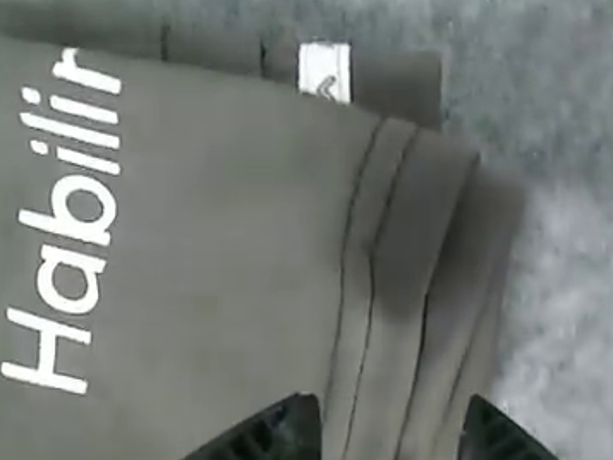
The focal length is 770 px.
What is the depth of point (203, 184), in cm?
16.1
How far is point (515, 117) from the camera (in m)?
0.17
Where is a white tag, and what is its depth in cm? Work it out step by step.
Position in the image: (320, 67)
Edges: (297, 72), (351, 72)
Size in the image = 351 - 297 = 54 px
Actual size ~ 1.2 cm
Depth = focal length * actual size / size in the image = 770 * 1.2 / 54 = 17.1 cm
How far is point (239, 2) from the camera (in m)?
0.17
